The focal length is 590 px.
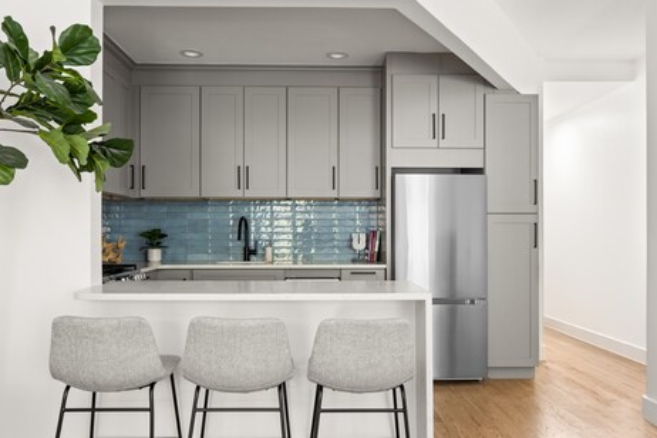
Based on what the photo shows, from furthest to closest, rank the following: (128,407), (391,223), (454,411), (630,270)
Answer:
(630,270)
(391,223)
(454,411)
(128,407)

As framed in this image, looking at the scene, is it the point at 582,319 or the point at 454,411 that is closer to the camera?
the point at 454,411

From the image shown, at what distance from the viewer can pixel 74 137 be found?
2350 millimetres

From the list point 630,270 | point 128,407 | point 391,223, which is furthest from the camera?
point 630,270

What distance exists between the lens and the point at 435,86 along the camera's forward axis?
478 centimetres

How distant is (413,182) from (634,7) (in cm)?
196

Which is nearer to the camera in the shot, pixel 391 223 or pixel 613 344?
pixel 391 223

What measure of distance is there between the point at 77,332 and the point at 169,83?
3.24m

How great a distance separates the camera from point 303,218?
550cm

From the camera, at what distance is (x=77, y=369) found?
2421 mm

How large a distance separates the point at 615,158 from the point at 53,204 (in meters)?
5.22

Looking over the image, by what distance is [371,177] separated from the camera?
520cm

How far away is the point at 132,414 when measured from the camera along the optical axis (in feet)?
9.37

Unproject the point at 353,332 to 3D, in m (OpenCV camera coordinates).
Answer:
(0.10, 0.45, 2.34)

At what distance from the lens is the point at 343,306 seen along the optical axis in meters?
2.85

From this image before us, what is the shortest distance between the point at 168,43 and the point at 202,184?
1215 mm

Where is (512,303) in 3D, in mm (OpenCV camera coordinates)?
(1478, 680, 4709)

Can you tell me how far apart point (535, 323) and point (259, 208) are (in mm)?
2613

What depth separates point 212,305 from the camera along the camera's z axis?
9.38 feet

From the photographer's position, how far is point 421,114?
15.7 feet

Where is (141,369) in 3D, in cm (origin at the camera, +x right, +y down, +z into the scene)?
(-77, 62, 241)

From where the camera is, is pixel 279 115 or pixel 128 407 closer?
pixel 128 407

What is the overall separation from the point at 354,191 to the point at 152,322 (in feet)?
8.74
